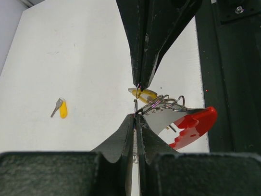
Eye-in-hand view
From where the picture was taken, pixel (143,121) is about 126 millimeters away.
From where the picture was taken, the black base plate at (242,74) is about 311 millimeters away.
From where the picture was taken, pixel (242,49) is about 325 millimeters away.
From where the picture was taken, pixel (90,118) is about 434 millimeters away.
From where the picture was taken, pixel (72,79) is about 510 millimeters away.
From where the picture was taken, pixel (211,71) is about 343 millimeters away.
